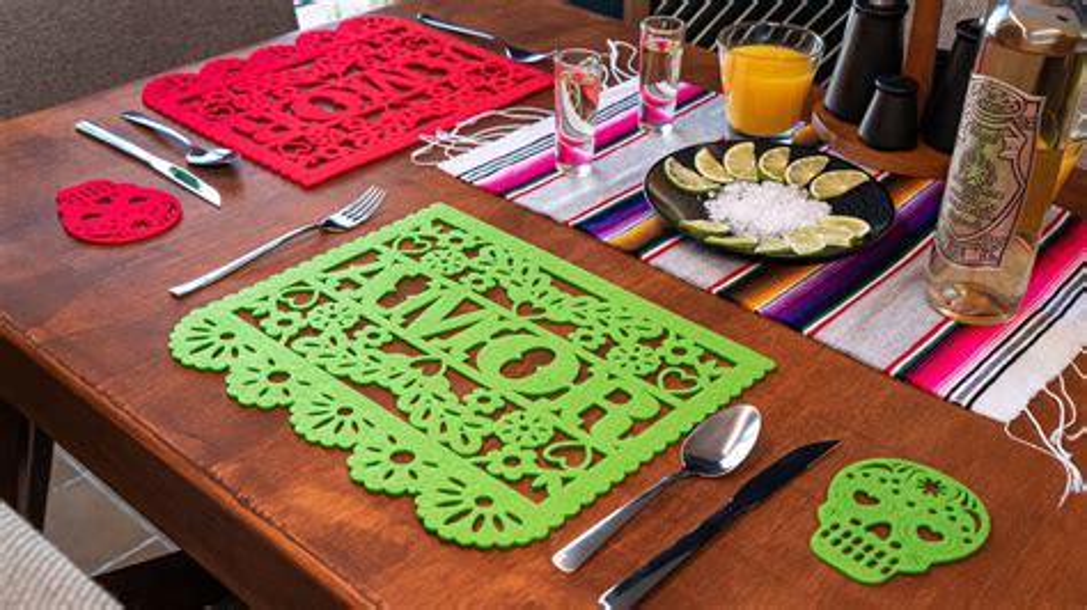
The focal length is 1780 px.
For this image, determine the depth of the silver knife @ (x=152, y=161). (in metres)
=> 1.53
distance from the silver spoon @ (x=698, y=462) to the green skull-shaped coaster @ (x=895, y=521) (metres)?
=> 0.14
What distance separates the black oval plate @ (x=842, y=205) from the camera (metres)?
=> 1.47
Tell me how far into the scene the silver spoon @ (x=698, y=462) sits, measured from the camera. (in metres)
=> 1.20
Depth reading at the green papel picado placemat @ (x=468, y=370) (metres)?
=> 1.27
